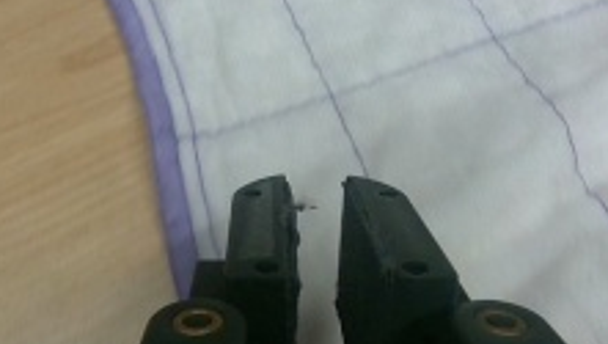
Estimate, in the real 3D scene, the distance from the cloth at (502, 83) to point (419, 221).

About 75 millimetres.

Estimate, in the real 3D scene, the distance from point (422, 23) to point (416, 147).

About 39 millimetres.

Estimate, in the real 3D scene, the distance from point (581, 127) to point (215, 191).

About 87 millimetres.

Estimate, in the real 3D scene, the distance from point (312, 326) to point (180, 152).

About 53 millimetres.

